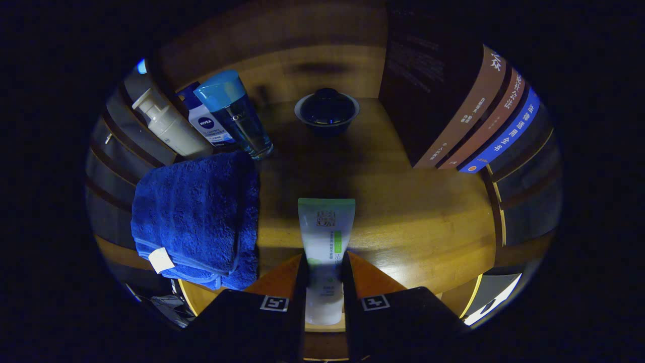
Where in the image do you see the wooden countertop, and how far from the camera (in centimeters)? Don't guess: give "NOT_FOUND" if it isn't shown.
(423,222), 16.0 centimeters
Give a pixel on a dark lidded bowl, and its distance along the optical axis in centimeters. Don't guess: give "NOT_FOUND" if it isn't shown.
(326,112), 16.0 centimeters
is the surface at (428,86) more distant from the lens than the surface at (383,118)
No.
